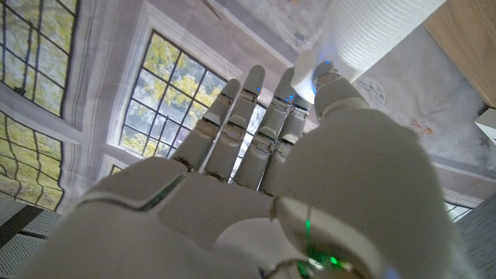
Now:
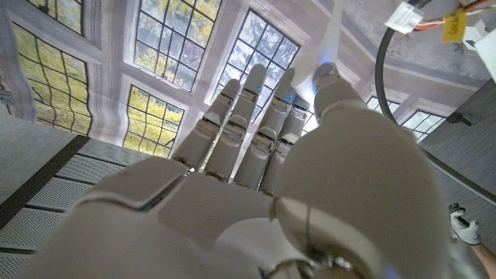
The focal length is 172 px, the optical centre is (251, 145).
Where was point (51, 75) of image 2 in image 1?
[19, 151]
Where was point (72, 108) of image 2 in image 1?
[40, 183]
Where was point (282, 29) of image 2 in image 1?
hidden
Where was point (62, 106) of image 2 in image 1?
[28, 181]
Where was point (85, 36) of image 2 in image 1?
[65, 118]
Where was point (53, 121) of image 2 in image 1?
[15, 194]
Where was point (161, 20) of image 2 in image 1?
[155, 108]
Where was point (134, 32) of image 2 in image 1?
[122, 118]
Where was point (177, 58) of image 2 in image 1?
[169, 143]
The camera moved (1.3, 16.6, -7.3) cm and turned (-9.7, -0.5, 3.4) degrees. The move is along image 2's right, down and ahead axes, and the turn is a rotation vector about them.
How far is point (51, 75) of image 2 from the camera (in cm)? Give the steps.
In image 1: (19, 151)
Lens distortion: small, but non-square pixels can throw off triangulation
Depth by eye ~ 51.5 cm
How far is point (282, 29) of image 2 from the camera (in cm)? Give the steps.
In image 1: hidden, so can't triangulate
Depth by eye ~ 46.6 cm
